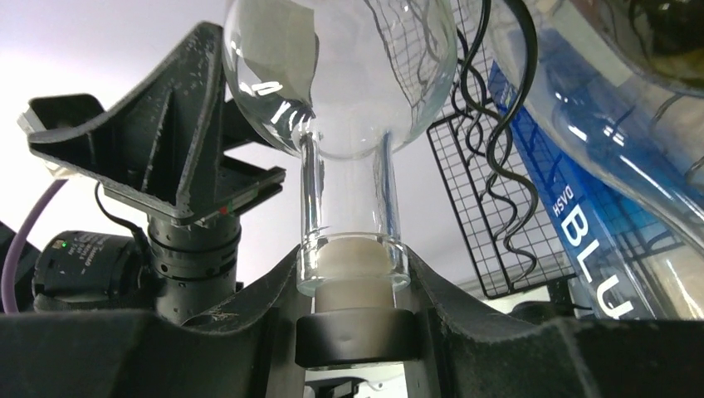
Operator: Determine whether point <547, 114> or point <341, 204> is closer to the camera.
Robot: Point <341, 204>.
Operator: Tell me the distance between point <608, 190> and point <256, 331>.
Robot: It comes to 230 mm.
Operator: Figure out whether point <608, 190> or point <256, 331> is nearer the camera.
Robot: Should be point <256, 331>.
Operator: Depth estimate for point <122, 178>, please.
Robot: 168 mm or so.
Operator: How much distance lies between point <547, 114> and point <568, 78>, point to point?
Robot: The distance is about 22 mm.
